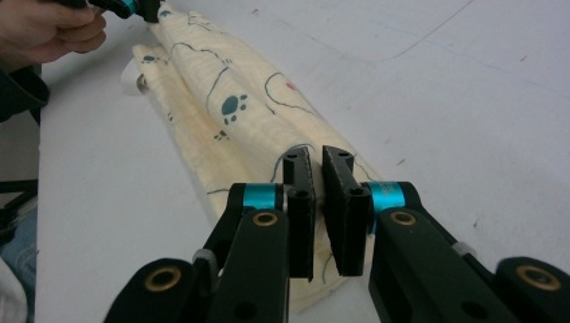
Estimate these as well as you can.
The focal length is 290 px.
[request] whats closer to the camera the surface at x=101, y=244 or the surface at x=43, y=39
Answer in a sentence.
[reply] When the surface at x=101, y=244 and the surface at x=43, y=39 are compared by distance to the camera, the closer is the surface at x=101, y=244.
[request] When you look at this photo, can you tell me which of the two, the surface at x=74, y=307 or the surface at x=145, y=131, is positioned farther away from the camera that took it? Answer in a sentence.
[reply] In this photo, of the surface at x=74, y=307 and the surface at x=145, y=131, the more distant one is the surface at x=145, y=131.
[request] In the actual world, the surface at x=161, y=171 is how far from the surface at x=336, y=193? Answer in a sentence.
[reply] The segment joining the surface at x=161, y=171 and the surface at x=336, y=193 has a length of 6.2 inches.
